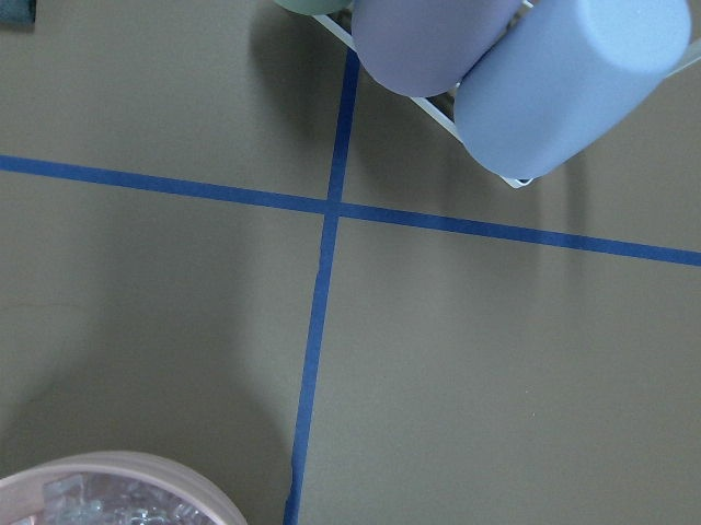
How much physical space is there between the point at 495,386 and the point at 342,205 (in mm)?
170

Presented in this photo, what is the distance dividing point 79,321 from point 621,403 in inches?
15.30

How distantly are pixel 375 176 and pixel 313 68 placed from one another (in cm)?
8.6

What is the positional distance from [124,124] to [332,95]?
0.469ft

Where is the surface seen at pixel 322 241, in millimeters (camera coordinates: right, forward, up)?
(-21, 354, 14)

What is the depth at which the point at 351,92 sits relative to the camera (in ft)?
1.163

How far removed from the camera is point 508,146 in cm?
26.9

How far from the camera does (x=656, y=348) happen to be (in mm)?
373

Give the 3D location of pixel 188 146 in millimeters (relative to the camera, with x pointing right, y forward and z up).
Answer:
(-111, 347, 79)

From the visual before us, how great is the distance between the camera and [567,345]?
1.207 ft

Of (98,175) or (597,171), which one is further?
(597,171)

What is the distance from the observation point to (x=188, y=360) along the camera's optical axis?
0.348 metres

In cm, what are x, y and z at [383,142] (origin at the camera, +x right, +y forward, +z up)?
(2.3, 35.7, 8.3)

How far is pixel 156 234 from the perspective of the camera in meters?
0.346

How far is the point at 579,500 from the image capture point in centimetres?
36.9

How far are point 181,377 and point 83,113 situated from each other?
19.1 cm

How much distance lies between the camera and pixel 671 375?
37.4 centimetres

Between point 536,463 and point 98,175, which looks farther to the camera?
point 536,463

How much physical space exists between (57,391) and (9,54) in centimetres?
22.9

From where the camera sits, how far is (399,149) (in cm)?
35.8
